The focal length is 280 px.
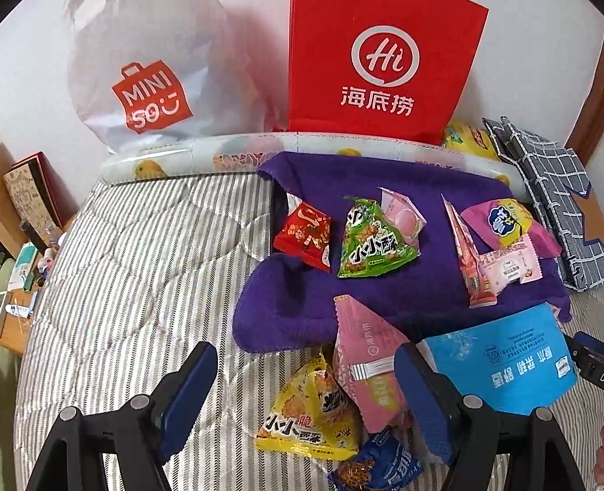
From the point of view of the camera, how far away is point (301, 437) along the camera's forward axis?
0.14 metres

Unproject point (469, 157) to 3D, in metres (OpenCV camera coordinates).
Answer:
(0.233, -0.129, 0.322)

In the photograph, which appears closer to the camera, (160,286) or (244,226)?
(160,286)

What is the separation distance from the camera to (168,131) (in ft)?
0.96

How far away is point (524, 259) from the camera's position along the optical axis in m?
0.22

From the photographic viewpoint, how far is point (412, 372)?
0.09m

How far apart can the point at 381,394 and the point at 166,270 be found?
0.702ft

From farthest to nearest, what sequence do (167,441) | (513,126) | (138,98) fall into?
1. (513,126)
2. (138,98)
3. (167,441)

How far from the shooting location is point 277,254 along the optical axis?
0.20m

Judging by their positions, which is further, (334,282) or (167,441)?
(334,282)

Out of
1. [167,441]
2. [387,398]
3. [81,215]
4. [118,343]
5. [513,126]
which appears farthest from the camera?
[513,126]

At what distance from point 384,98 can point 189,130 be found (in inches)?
9.61

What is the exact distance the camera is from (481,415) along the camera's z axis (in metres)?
0.06

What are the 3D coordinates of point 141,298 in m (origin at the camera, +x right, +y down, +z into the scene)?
(-0.148, 0.045, 0.219)

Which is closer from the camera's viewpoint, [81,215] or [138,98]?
[138,98]

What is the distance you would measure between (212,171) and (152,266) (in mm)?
140

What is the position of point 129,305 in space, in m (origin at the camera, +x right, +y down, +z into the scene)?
(-0.159, 0.051, 0.213)

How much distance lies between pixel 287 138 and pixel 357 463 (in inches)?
12.44

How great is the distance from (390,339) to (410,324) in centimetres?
4.4

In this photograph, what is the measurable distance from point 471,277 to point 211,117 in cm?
33.4

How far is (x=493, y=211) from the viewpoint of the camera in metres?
0.27

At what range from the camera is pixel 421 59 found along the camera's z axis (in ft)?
0.84

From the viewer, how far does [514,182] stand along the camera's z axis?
1.074ft
